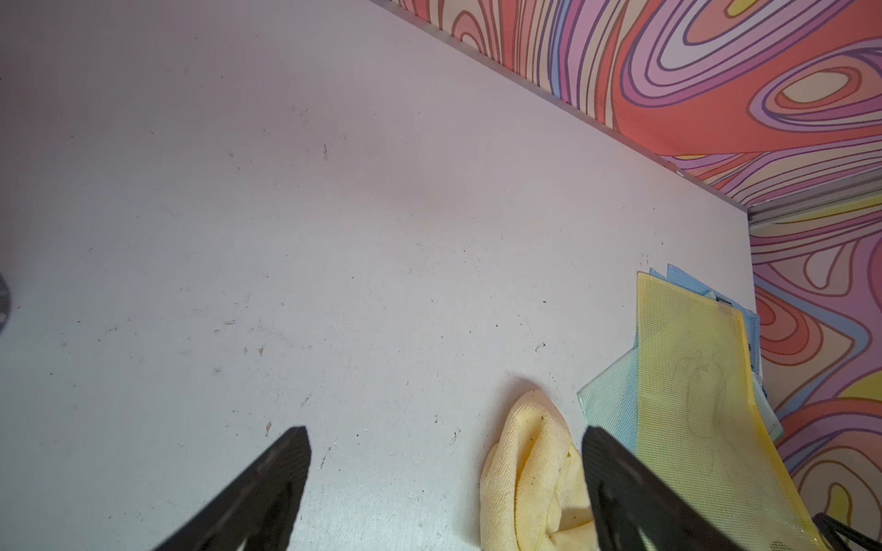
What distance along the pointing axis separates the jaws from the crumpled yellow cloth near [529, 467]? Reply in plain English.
It's 13.3 centimetres.

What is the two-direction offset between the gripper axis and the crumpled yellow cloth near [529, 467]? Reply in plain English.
8.9 centimetres to the right and 21.9 centimetres down should do it.

